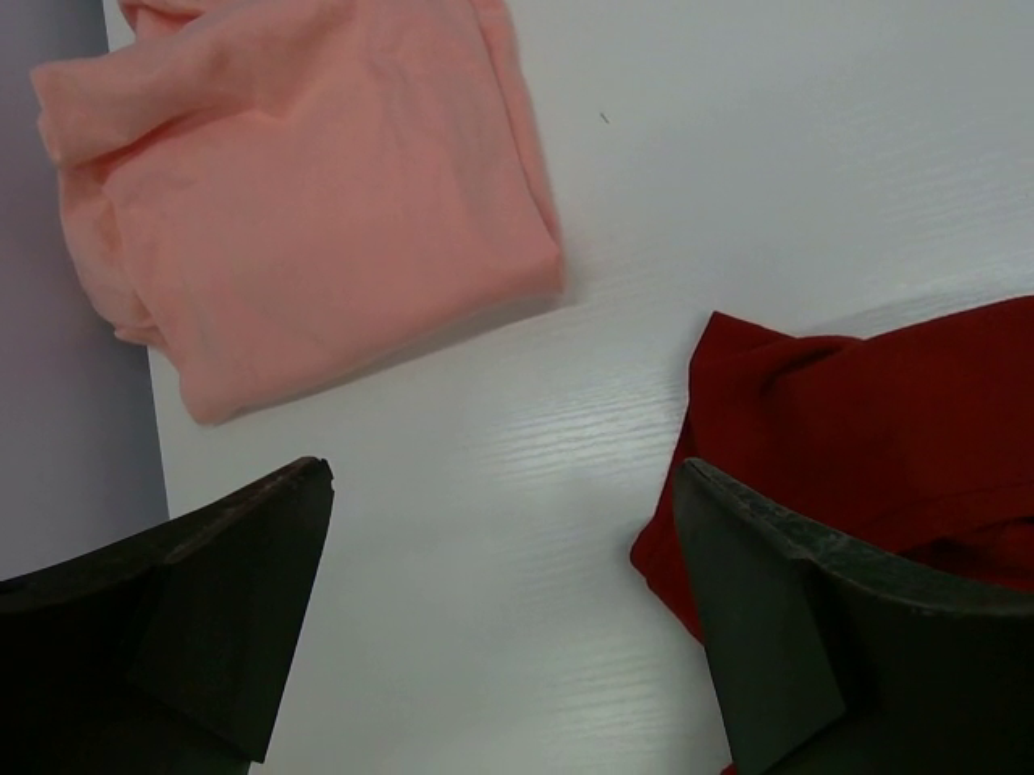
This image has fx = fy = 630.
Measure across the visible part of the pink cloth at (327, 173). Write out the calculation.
Physical size ≈ 24.8 cm
Edge pixels: (66, 236), (533, 125)
Size in pixels = √((533 - 66)² + (236 - 125)²) = 480 px
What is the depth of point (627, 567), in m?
0.281
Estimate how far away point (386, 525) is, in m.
0.312
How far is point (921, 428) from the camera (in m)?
0.206
